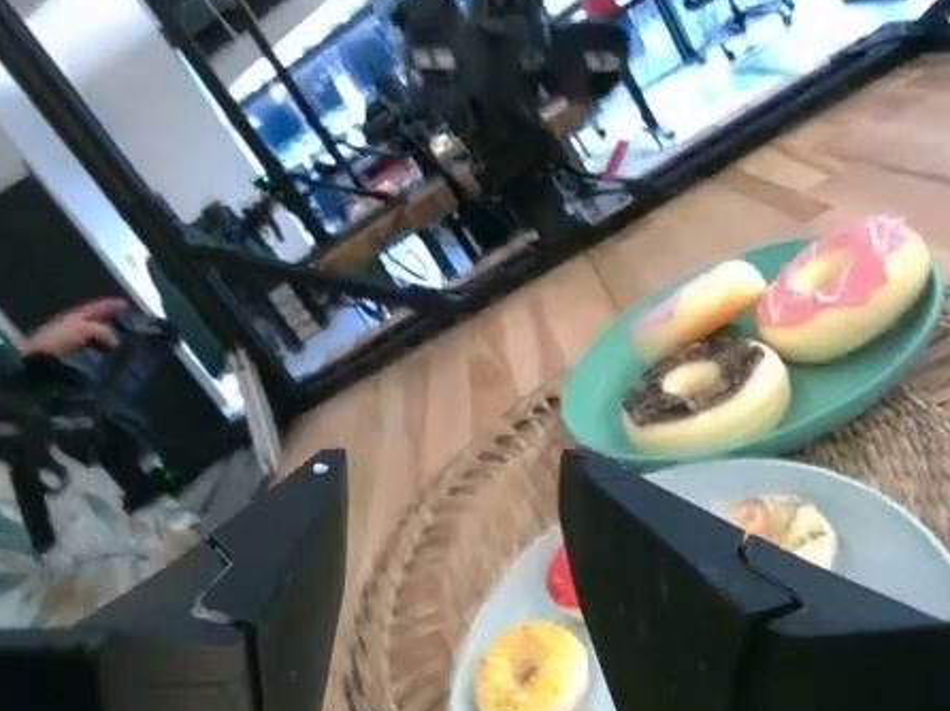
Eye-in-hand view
**Question:** Which side would I find the green plate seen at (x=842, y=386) on relative to my fingers, left or right?
**Answer:** Right

**Question:** How much space is there between your fingertips and the small donut seen at (x=725, y=290)?
**Answer:** 0.317 meters

**Question:** How much farther forward along the gripper's axis is the green plate than the fingertips?
**Answer:** 0.205 meters

